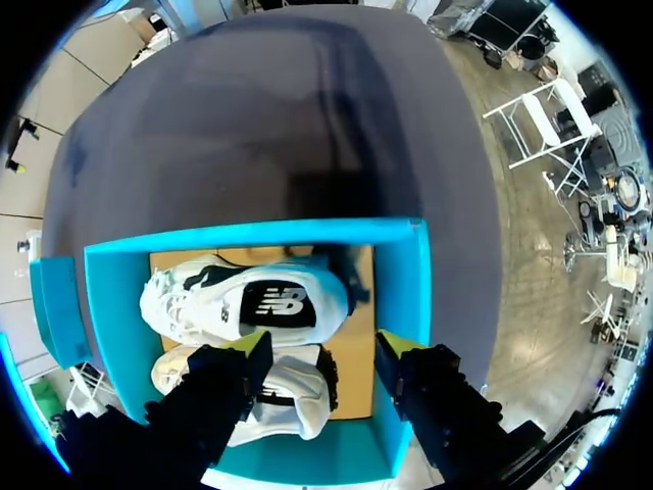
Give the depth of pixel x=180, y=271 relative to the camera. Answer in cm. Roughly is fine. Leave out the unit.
22
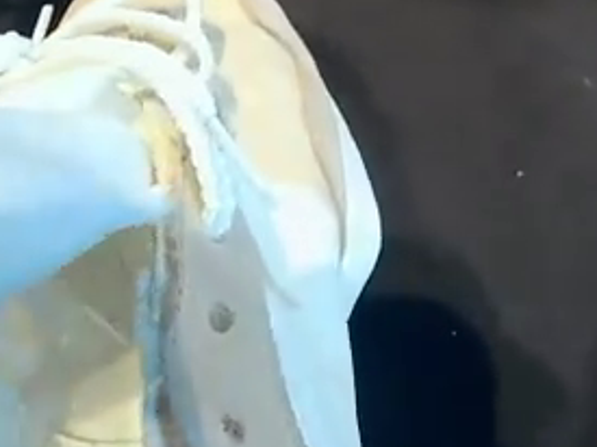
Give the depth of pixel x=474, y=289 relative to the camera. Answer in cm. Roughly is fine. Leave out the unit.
15
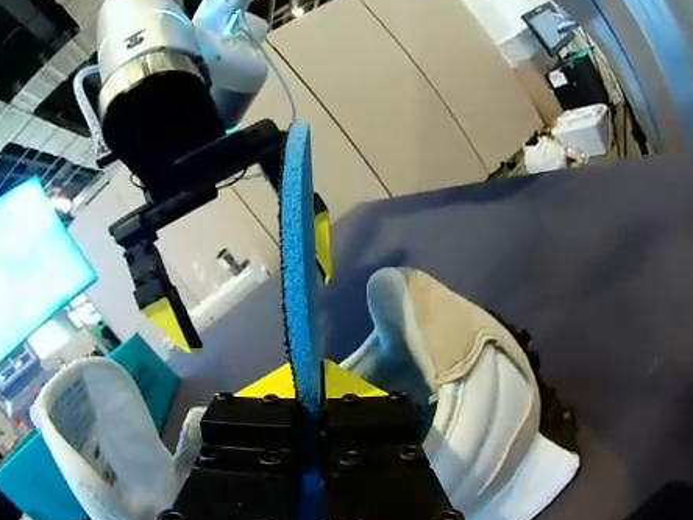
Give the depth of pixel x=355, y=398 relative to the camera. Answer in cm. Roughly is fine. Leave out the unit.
9
